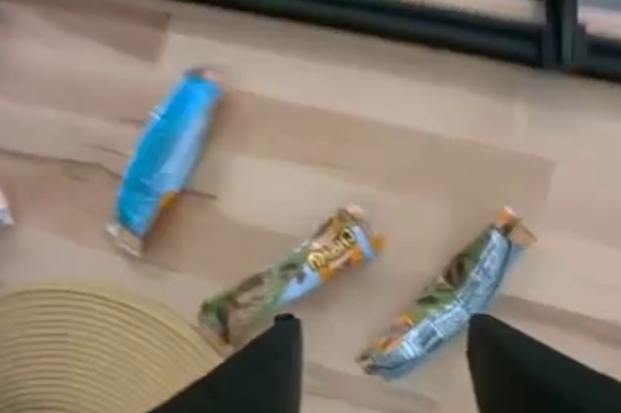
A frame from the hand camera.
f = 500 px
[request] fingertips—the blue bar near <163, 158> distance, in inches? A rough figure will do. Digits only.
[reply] 10
